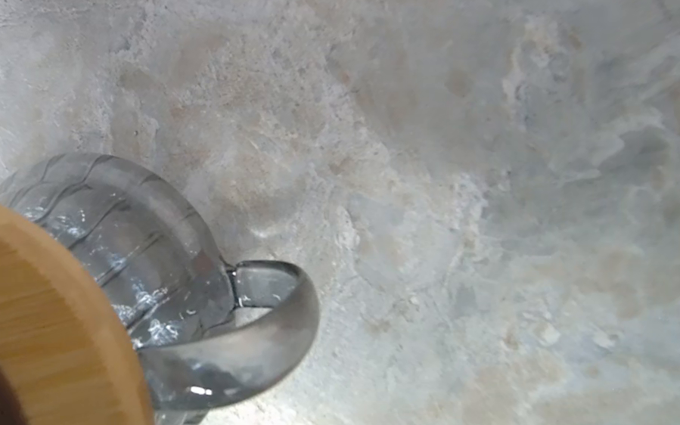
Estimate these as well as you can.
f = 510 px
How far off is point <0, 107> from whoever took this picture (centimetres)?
~17.6 centimetres

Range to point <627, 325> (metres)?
~0.204 metres

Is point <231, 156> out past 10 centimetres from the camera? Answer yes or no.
yes

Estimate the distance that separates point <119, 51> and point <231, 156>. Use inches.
~2.3 inches

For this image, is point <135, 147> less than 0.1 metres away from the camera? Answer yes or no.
no

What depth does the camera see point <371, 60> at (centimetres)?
~18.4 centimetres

